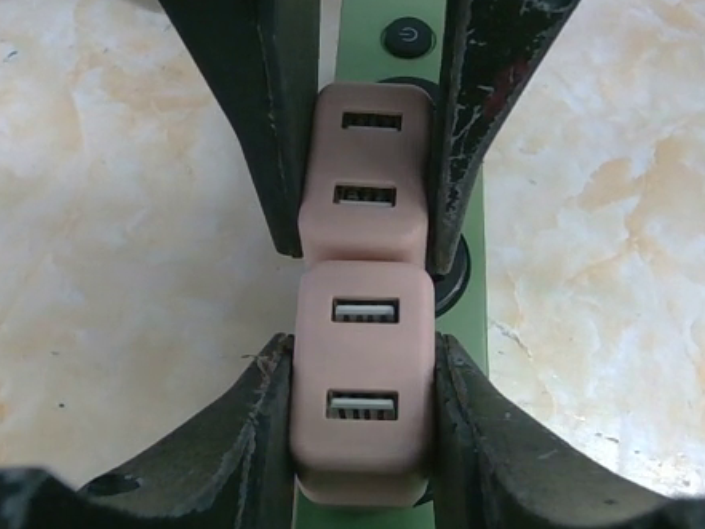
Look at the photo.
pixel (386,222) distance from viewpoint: 13.5cm
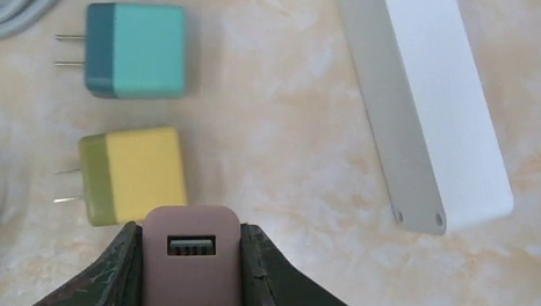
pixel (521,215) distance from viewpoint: 26.8cm
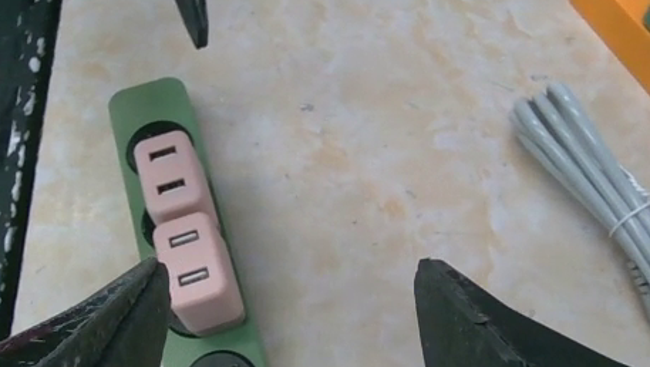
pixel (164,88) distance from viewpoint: 35.3cm
